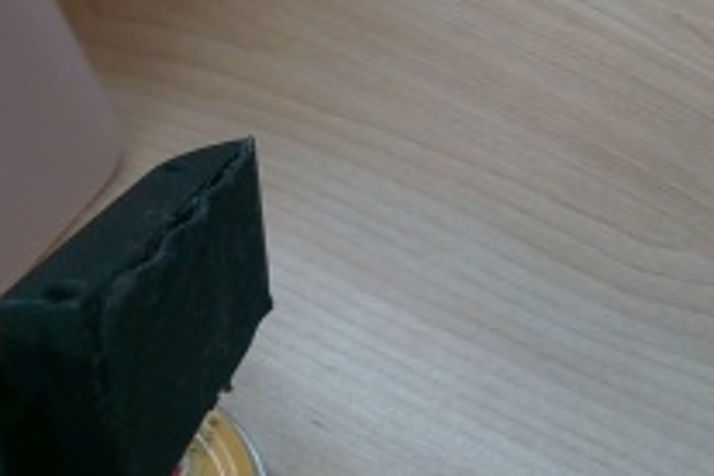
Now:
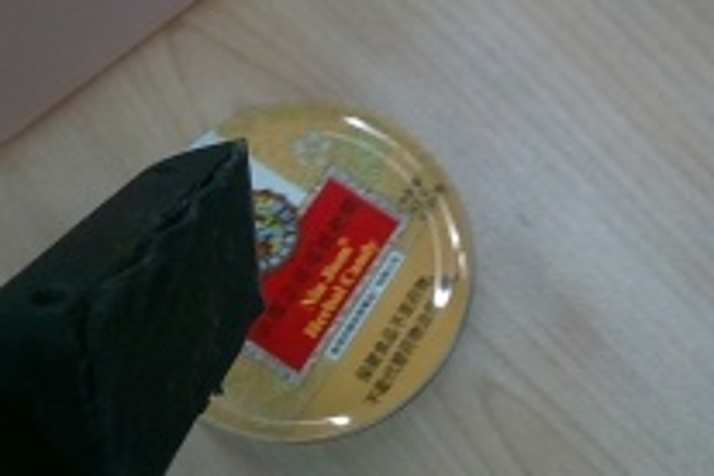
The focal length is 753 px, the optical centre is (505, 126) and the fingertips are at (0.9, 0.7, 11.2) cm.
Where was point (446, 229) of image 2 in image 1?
[228, 458]
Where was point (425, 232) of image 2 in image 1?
[208, 468]
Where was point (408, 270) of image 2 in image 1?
out of view
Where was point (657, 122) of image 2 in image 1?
[413, 296]
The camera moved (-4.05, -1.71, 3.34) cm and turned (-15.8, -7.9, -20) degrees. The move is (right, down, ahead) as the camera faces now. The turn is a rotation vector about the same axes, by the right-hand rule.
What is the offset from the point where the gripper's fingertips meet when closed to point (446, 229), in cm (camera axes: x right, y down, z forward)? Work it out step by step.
Match in image 1: (228, 458)
Lens distortion: small
Without the rotation = (228, 458) rotated by (15.8, 7.9, 20) degrees = (300, 143)
Disparity in x = 300 − 446 = -146 px
Pixels from centre = 300 − 505 = -205 px
Depth = (focal length × move right − pixels from centre × move ahead) / disparity = (753 × (-4.05) − (-205) × 3.34) / (-146) = (-3049.65 − (-684.7)) / (-146) = -2364.95 / (-146) = 16.2 cm
Right of the camera = (x − centre x) × depth / focal length = (446 − 505) × 16.2 / 753 = -1.3 cm
Down from the camera = (y − centre y) × depth / focal length = (229 − 126) × 16.2 / 753 = 2.2 cm
Offset = (right, down, depth) − fingertips = (-1.3, 2.2, 16.2) − (0.9, 0.7, 11.2) = (-2.2, 1.5, 5.0) cm
Would closing now pinch that exact spot? no
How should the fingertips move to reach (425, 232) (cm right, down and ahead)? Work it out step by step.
Match in image 1: (208, 468)
Lens distortion: small
Without the rotation = (208, 468) rotated by (15.8, 7.9, 20) degrees = (282, 145)
Disparity in x = 282 − 425 = -143 px
Pixels from centre = 282 − 505 = -223 px
Depth = (focal length × move right − pixels from centre × move ahead) / disparity = (753 × (-4.05) − (-223) × 3.34) / (-143) = (-3049.65 − (-744.82)) / (-143) = -2304.83 / (-143) = 16.1 cm
Right of the camera = (x − centre x) × depth / focal length = (425 − 505) × 16.1 / 753 = -1.7 cm
Down from the camera = (y − centre y) × depth / focal length = (232 − 126) × 16.1 / 753 = 2.3 cm
Offset = (right, down, depth) − fingertips = (-1.7, 2.3, 16.1) − (0.9, 0.7, 11.2) = (-2.6, 1.6, 4.9) cm
Would closing now pinch that exact spot? no
